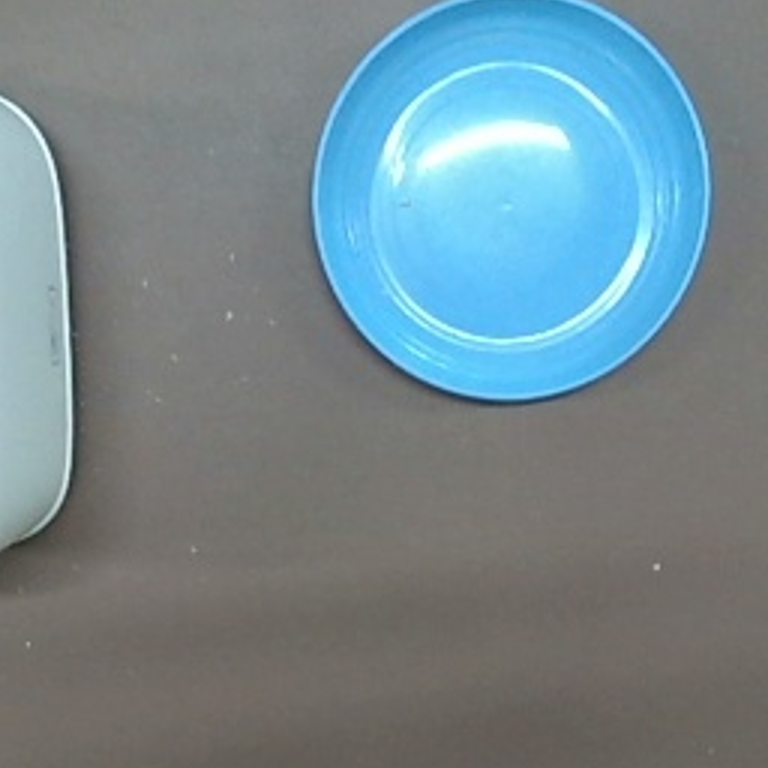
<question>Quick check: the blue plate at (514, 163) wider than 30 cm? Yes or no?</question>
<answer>no</answer>
